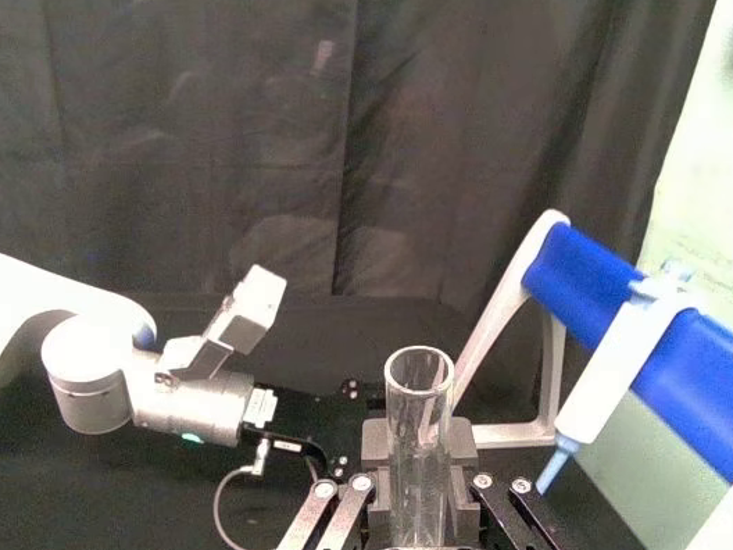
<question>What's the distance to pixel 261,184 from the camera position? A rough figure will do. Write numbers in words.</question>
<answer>Seventy-seven centimetres.</answer>
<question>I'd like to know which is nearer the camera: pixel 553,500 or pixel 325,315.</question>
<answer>Pixel 553,500.</answer>
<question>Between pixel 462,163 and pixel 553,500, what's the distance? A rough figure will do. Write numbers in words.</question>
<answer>Forty-eight centimetres.</answer>
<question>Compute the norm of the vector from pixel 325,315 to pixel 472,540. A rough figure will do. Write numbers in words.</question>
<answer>Sixty-seven centimetres.</answer>
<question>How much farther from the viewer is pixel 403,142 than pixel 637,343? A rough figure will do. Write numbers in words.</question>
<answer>Forty-five centimetres.</answer>
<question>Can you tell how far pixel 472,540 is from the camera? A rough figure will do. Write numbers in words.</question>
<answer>Sixteen centimetres.</answer>
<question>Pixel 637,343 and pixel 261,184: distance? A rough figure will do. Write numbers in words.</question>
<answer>Fifty-six centimetres.</answer>
